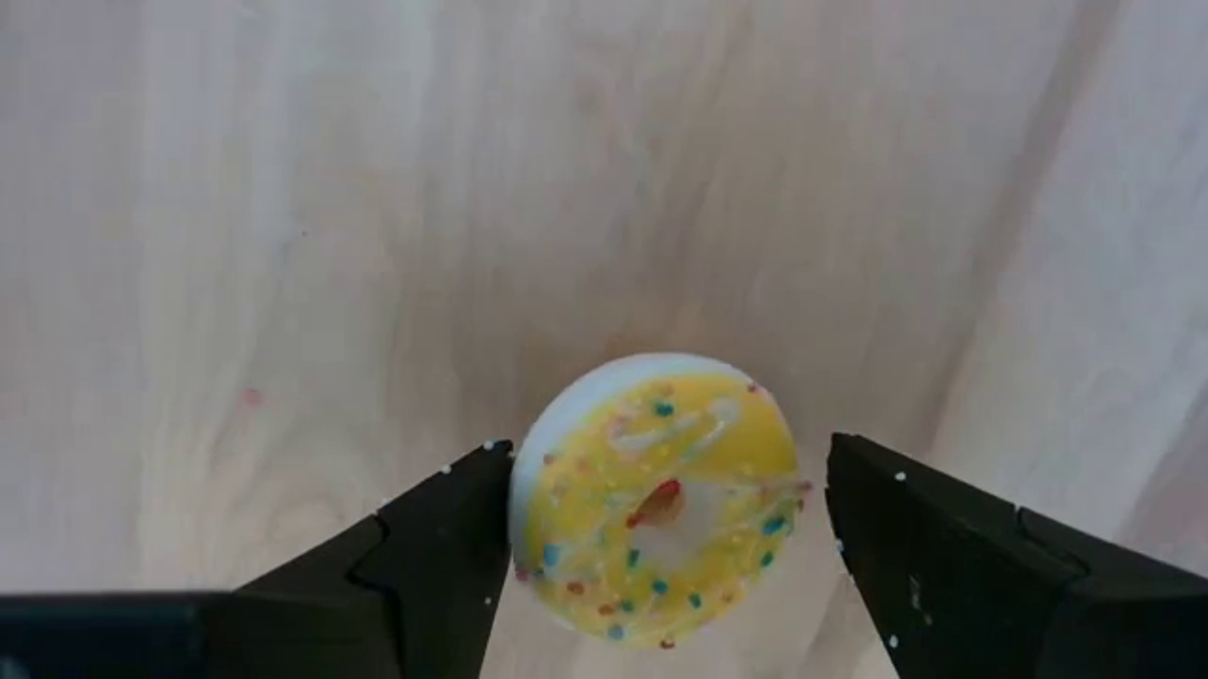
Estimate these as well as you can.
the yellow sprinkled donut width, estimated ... 46 mm
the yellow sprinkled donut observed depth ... 90 mm
